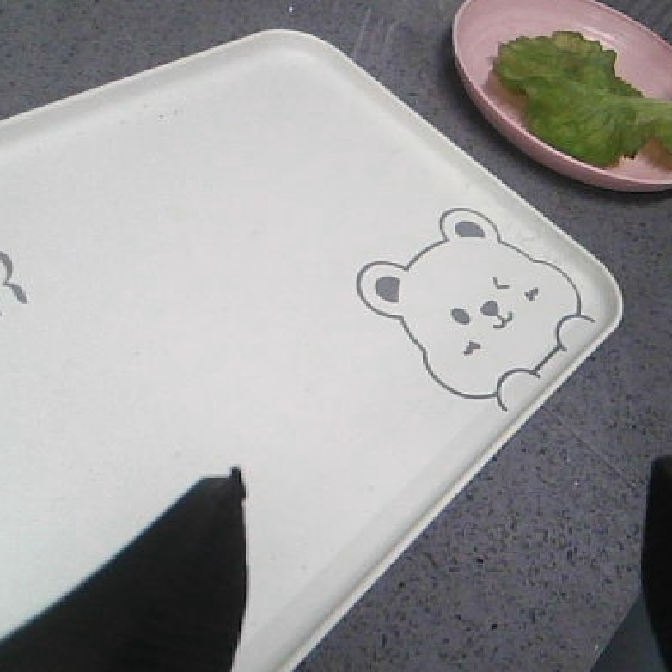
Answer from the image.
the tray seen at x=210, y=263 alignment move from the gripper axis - Left: 102mm / down: 53mm.
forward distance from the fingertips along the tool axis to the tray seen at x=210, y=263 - 273mm.
